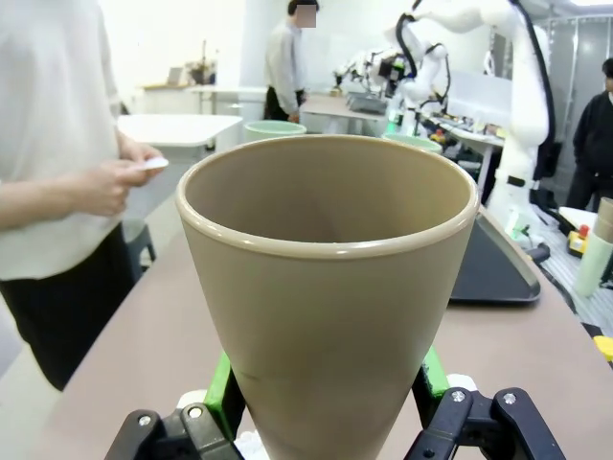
Taking the spot at (258, 320) as the closer one, how much farther is the spot at (564, 70)? 2.83 meters
The spot at (473, 201) and the spot at (259, 80): which of them is farther from the lens? the spot at (259, 80)
Need depth of the spot at (374, 103) from the camera. 2.34 meters
In this picture, how far from the camera is the spot at (458, 58)? 4.26 meters
distance camera the spot at (172, 395) 0.26 meters
The spot at (473, 201) from the spot at (374, 103), distance? 2.49 meters
